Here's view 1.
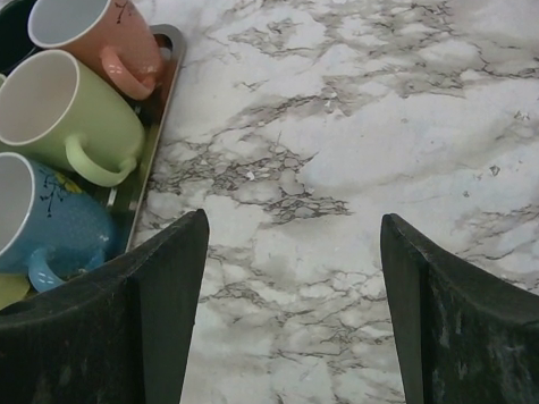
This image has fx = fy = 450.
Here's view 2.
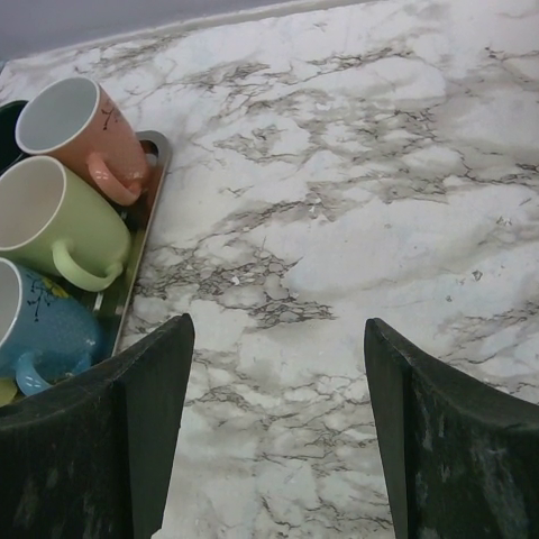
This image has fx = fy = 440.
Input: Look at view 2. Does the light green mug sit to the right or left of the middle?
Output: Left.
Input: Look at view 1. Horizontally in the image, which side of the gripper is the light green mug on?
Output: Left.
